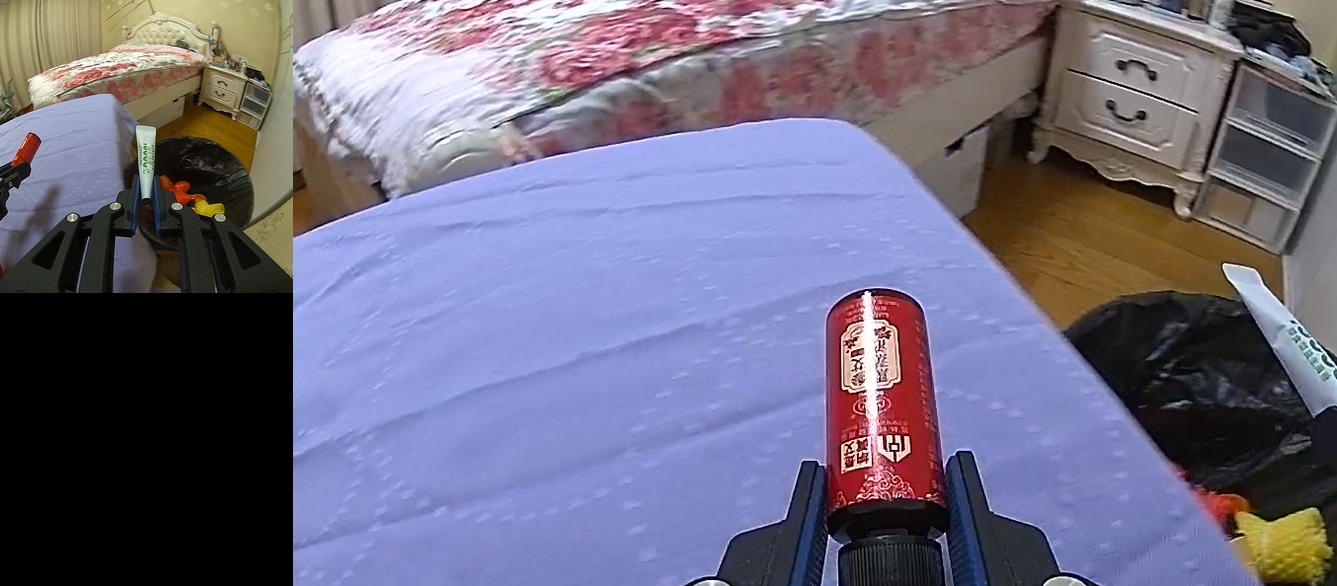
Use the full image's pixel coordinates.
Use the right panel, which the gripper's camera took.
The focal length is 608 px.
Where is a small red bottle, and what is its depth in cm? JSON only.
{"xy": [882, 408], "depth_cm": 11.7}
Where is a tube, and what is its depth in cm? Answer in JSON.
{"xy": [1297, 349], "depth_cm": 16.9}
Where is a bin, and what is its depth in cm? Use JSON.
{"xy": [1184, 358], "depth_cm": 39.5}
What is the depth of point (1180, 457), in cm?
40.2
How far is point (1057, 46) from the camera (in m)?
1.575
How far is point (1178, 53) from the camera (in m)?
1.406
